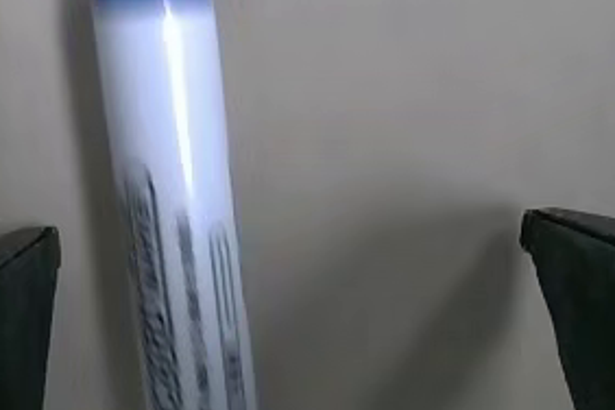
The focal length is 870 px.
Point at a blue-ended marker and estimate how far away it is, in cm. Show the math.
Pixel: (182, 302)
Edges: (130, 307), (242, 293)
Apparent size = sqrt((242 - 130)^2 + (307 - 293)^2) = 113 px
True size ≈ 1.4 cm
Depth = focal length * true size / apparent size = 870 * 1.4 / 113 = 10.8 cm
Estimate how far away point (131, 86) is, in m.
0.097
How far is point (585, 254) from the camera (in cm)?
9.1
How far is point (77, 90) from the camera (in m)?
0.105
